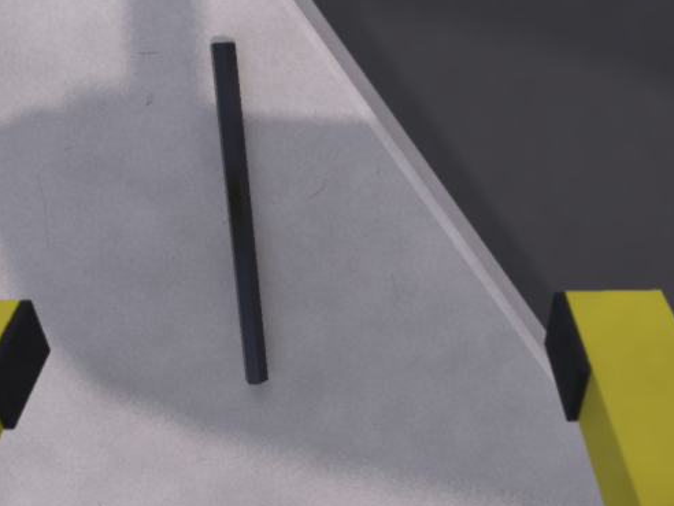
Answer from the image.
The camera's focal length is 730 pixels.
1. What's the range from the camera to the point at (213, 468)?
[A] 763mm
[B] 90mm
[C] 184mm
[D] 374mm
C
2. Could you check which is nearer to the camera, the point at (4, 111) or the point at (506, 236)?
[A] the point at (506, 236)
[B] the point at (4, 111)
B
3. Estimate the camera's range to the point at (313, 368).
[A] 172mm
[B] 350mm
A
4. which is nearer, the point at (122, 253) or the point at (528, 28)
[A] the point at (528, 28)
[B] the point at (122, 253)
B
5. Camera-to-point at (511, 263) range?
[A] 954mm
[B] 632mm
A
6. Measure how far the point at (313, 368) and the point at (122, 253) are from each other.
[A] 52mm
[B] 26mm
A
